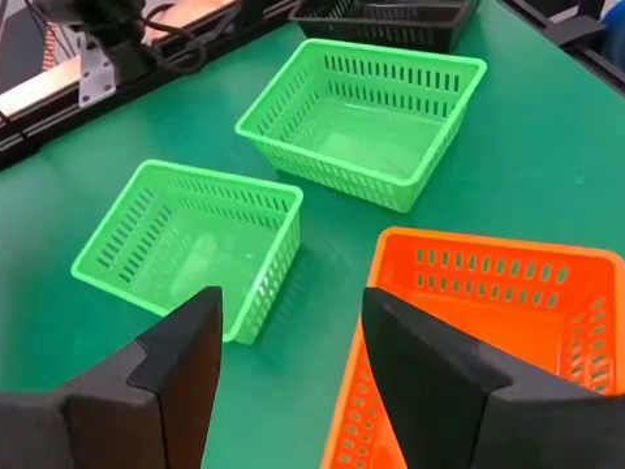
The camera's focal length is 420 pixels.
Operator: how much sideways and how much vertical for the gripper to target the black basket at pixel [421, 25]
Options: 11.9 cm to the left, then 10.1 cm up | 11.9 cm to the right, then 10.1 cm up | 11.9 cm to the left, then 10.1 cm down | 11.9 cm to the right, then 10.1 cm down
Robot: 11.9 cm to the right, then 10.1 cm up
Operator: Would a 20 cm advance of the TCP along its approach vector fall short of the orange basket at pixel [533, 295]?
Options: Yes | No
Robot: No
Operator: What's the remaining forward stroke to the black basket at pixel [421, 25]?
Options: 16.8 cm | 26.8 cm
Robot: 26.8 cm
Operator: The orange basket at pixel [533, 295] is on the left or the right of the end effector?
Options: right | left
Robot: right
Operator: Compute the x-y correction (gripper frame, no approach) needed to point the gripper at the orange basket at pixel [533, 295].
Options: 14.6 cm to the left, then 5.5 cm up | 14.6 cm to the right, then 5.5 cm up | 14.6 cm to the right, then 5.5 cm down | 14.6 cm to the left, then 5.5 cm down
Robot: 14.6 cm to the right, then 5.5 cm down
